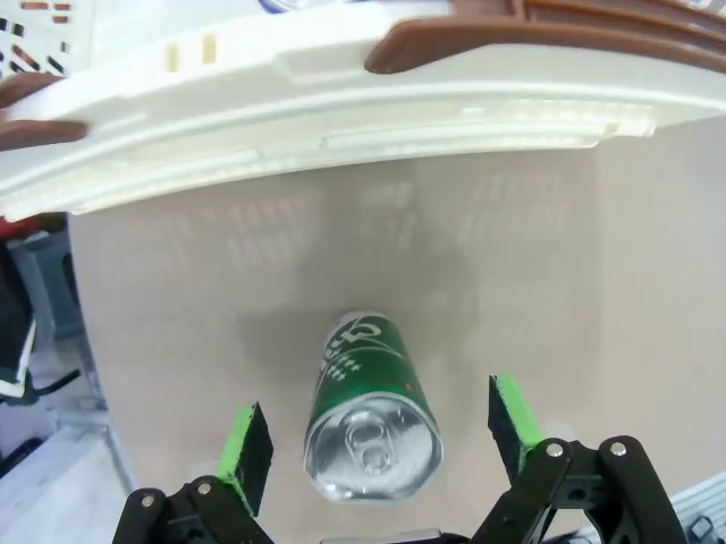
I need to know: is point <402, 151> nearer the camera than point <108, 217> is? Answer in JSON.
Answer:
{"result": true}
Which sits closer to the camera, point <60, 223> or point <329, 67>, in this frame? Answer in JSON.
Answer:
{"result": "point <329, 67>"}
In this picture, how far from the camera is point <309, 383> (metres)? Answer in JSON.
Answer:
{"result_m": 0.284}
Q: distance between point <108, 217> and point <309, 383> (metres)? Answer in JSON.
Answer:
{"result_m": 0.196}
